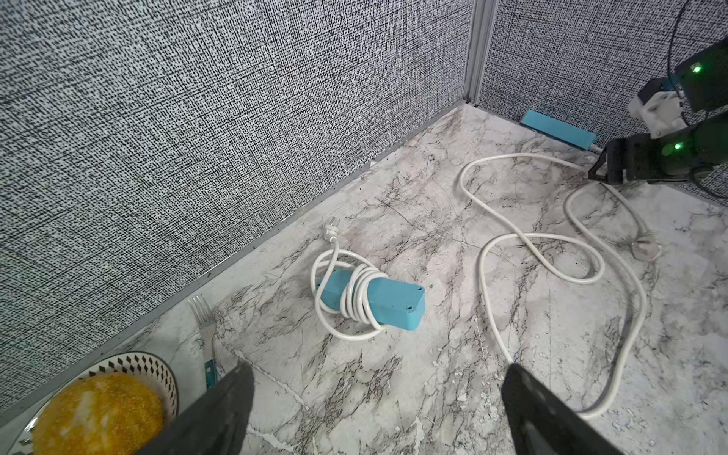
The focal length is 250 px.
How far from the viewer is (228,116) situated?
38.2cm

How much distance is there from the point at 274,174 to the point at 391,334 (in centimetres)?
33.9

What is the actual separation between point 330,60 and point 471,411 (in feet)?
1.74

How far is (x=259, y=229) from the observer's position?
0.51 meters

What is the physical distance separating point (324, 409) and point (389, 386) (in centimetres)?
8.5

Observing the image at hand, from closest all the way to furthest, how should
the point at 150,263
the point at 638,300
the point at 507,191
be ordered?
1. the point at 638,300
2. the point at 150,263
3. the point at 507,191

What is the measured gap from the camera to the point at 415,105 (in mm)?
617

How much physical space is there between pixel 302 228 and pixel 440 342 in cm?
30.4

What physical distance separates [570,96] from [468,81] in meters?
0.24

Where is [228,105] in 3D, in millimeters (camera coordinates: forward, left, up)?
(375, 212, 175)

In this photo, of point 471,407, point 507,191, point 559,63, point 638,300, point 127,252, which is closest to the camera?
point 471,407

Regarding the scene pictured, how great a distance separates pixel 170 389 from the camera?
33.1 centimetres

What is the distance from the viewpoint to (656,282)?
37.1 centimetres

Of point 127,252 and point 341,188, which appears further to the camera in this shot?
point 341,188

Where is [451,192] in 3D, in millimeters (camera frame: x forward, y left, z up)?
(505, -158, 73)

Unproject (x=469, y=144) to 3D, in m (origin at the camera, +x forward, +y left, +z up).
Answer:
(0.583, -0.223, 0.187)

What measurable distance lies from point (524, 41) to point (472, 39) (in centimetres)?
11.5

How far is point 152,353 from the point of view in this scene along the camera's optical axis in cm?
38.0

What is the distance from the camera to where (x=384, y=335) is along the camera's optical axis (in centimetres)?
36.4

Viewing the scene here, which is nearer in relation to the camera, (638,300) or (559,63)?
(638,300)

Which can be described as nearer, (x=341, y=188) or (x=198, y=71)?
(x=198, y=71)

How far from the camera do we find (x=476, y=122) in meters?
0.63

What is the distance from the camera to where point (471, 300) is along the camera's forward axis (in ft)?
1.25
